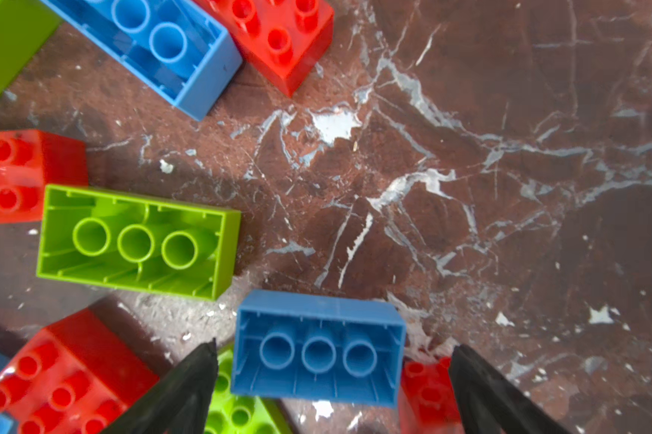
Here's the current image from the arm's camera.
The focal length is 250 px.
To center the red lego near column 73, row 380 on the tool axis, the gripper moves 3.8 inches to the left and 0.4 inches down.
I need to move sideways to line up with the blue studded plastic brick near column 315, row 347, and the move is 0.2 inches to the left.
